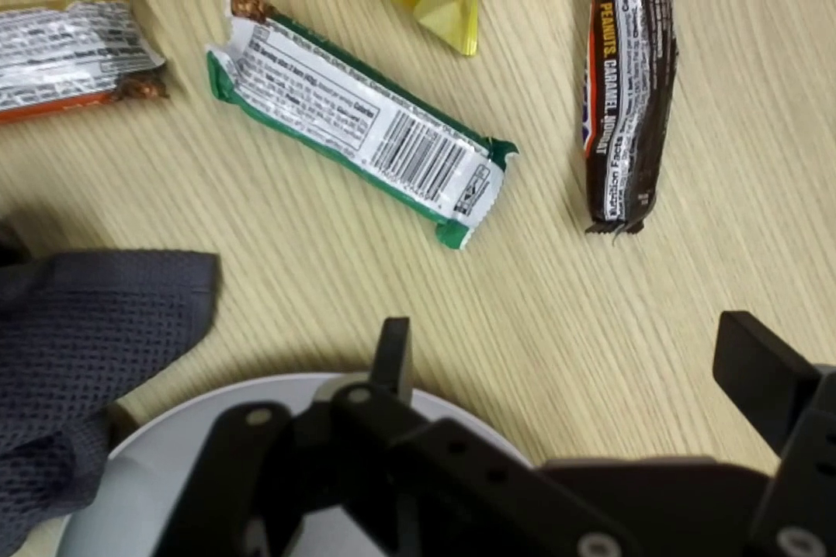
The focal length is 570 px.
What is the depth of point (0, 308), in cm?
23.6
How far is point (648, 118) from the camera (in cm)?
22.3
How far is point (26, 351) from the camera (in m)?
0.238
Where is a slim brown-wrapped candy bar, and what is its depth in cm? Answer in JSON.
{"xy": [629, 116], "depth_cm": 22.7}
